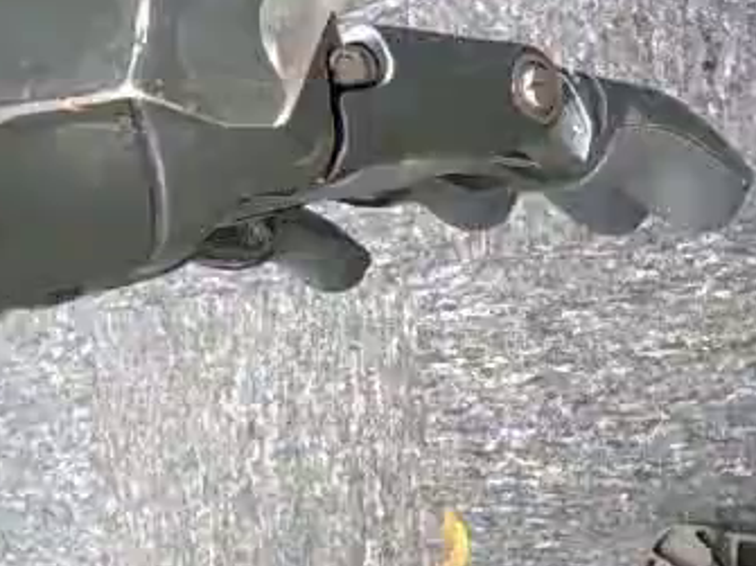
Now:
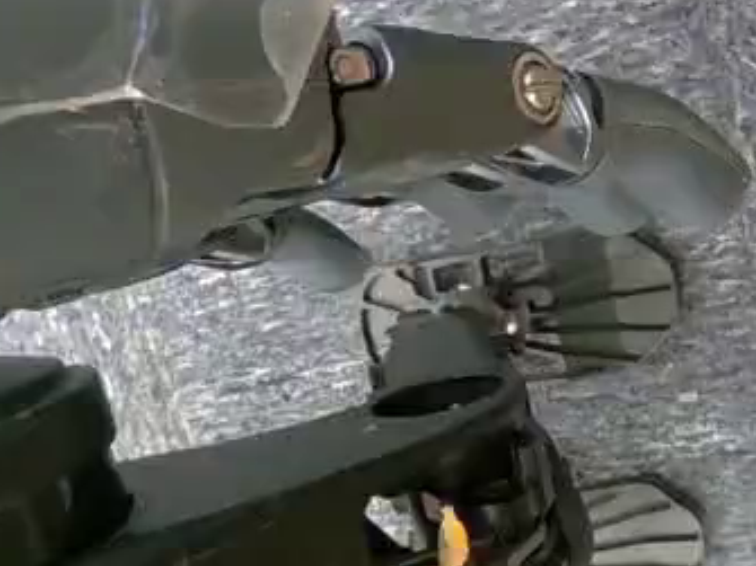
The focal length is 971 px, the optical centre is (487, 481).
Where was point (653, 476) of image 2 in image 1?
out of view
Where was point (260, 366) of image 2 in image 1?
out of view
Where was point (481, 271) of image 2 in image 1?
out of view
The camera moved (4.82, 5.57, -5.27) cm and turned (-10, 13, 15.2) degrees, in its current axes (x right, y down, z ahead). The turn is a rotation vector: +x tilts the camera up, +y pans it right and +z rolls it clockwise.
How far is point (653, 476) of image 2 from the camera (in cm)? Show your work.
In image 1: out of view, so can't triangulate
Depth ≈ 70.4 cm
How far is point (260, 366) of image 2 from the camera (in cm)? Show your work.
In image 1: out of view, so can't triangulate
Depth ≈ 79.8 cm
